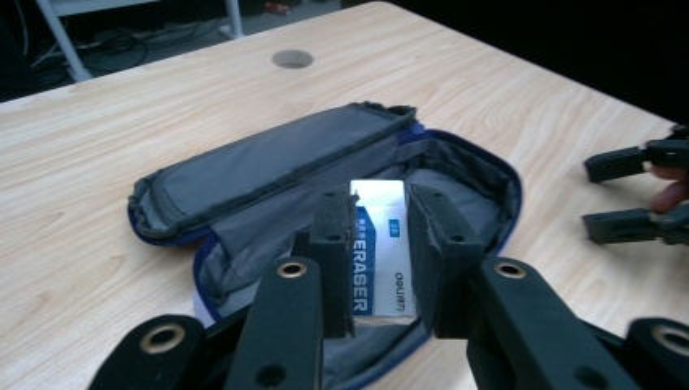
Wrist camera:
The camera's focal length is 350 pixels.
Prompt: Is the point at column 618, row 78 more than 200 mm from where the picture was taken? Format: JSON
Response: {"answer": true}

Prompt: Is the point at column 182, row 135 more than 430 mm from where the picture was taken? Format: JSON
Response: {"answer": false}

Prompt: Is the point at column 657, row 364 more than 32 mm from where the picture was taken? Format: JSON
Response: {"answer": true}

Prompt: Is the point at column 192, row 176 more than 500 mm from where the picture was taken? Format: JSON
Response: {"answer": false}

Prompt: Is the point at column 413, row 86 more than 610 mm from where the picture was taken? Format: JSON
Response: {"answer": false}

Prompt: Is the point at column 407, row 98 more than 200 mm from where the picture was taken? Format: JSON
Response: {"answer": true}

